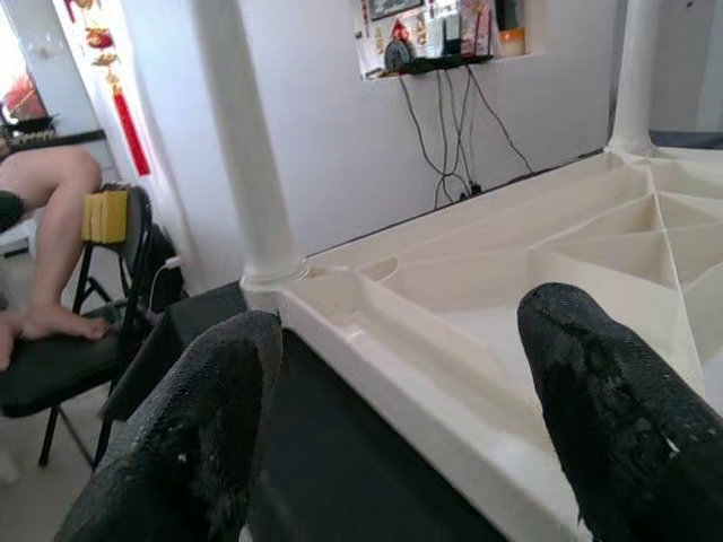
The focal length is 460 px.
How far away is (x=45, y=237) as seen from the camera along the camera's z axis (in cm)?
115.5

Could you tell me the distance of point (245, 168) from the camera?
13.93 inches

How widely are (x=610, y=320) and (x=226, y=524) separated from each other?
0.070m

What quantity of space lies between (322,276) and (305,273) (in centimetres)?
1.9

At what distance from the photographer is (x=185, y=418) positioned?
0.214ft

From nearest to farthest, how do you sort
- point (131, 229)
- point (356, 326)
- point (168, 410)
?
1. point (168, 410)
2. point (356, 326)
3. point (131, 229)

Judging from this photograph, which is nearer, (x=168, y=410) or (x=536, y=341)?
(x=168, y=410)

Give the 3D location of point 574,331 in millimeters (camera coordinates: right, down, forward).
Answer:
(36, 11, 78)

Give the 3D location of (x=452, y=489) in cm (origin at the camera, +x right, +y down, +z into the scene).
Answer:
(4.0, 9.8, 20.2)

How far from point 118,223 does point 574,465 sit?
1.220m

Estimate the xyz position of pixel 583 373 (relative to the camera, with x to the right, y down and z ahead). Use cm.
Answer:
(3.5, 1.7, 7.3)

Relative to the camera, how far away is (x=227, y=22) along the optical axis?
327 millimetres

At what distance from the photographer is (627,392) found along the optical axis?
6.5 cm

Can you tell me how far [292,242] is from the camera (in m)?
0.382

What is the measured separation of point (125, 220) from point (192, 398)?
117.9 centimetres

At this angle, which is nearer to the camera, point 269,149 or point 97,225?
point 269,149

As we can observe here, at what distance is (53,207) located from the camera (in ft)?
3.794

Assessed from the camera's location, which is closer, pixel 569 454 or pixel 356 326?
pixel 569 454

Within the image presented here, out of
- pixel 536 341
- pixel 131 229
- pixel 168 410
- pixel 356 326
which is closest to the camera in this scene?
pixel 168 410

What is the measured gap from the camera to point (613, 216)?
35.8 centimetres

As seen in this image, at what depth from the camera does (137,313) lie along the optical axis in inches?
42.34

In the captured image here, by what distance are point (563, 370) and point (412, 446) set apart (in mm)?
163
